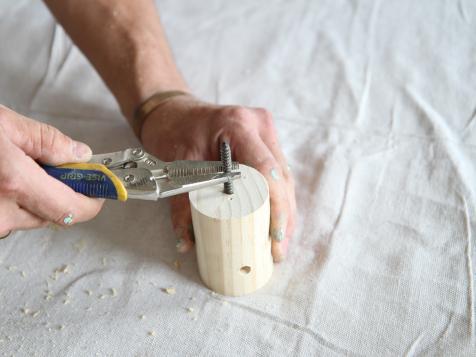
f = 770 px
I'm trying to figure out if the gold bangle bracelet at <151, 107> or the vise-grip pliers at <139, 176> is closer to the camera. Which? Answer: The vise-grip pliers
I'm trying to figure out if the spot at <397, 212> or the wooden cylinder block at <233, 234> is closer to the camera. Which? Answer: The wooden cylinder block at <233, 234>
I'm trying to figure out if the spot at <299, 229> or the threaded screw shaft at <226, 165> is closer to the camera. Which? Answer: The threaded screw shaft at <226, 165>
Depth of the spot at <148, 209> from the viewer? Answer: 69.8 cm
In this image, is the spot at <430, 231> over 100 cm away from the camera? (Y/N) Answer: N
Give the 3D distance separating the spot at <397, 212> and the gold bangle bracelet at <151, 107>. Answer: 24.9 cm
